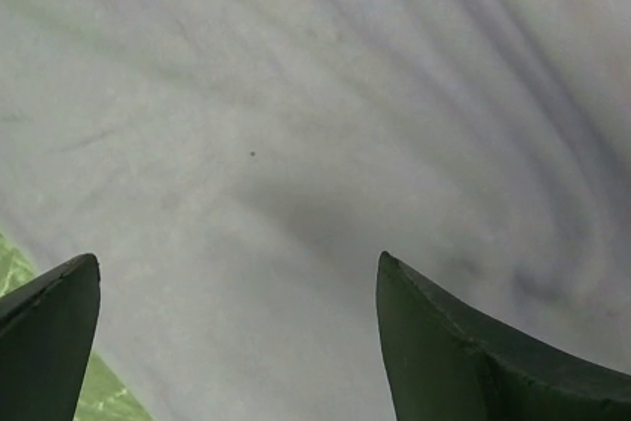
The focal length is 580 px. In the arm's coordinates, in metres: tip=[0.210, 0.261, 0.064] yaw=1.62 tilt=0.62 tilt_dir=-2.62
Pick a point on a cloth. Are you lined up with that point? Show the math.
Cloth: pixel (229, 71)
Going straight down, the gripper lands at: (289, 205)
Offset right in the picture: about -0.021 m
Offset up in the picture: about 0.044 m
Picture right, in the arm's axes = (cos(yaw), sin(yaw)) = (cos(1.62), sin(1.62)) = (-0.049, 0.999)
Picture up, in the arm's axes = (-sin(yaw), cos(yaw)) = (-0.999, -0.049)
Move = offset right * picture right + offset up * picture up = -0.021 * (-0.049, 0.999) + 0.044 * (-0.999, -0.049) = (-0.043, -0.023) m
Target = tip + move = (0.210, 0.261) + (-0.043, -0.023) = (0.167, 0.238) m
Distance to move = sqrt((-0.043)^2 + (-0.023)^2) = 0.049 m
Lined up (within 0.02 m)? 0.049 >= 0.02, so no
